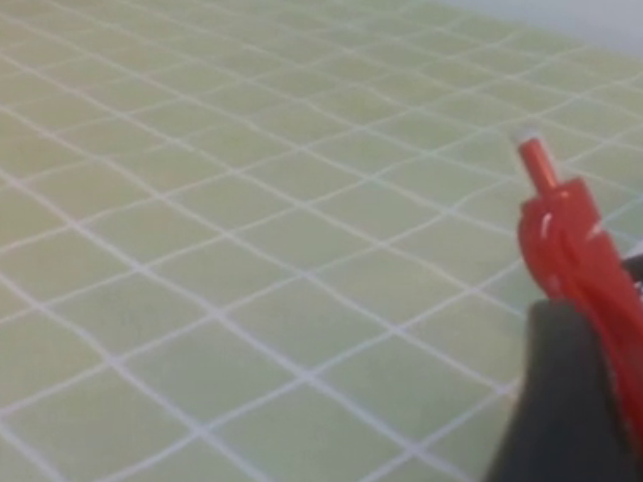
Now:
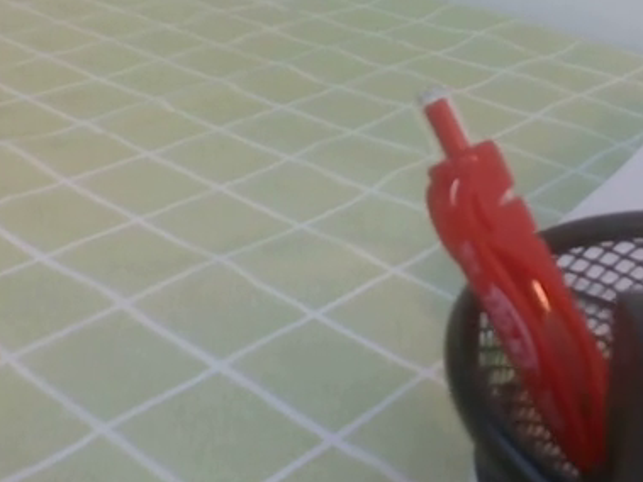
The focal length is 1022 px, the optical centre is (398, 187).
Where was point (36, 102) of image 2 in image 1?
[130, 119]
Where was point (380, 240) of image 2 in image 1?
[458, 260]
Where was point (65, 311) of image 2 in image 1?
[162, 319]
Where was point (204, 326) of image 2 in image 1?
[291, 338]
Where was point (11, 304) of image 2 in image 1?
[112, 311]
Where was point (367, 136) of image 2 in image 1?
[443, 158]
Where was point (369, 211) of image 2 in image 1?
[446, 231]
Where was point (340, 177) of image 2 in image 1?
[418, 197]
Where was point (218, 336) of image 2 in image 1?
[304, 348]
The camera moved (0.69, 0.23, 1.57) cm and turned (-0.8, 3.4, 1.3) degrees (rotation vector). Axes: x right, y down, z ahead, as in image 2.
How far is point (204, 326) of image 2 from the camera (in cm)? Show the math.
Same point in image 1: (291, 338)
Lens distortion: small
Corrected for the turn = (291, 338) rotated by (0.8, -3.4, -1.3) degrees = (233, 328)
Disparity in x = 233 − 204 = 29 px
Pixels from centre = 233 − 398 = -165 px
Depth = (focal length × move right − pixels from centre × move ahead) ÷ disparity = (1022 × 0.69 − (-165) × 1.57) ÷ 29 = (705.18 − (-259.05)) ÷ 29 = 964.23 ÷ 29 = 33.2 cm
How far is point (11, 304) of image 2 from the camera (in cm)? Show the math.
Same point in image 1: (112, 311)
Lens distortion: small
Corrected for the turn = (112, 311) rotated by (0.8, -3.4, -1.3) degrees = (49, 306)
Disparity in x = 49 − 11 = 38 px
Pixels from centre = 49 − 398 = -349 px
Depth = (focal length × move right − pixels from centre × move ahead) ÷ disparity = (1022 × 0.69 − (-349) × 1.57) ÷ 38 = (705.18 − (-547.93)) ÷ 38 = 1253.11 ÷ 38 = 33.0 cm
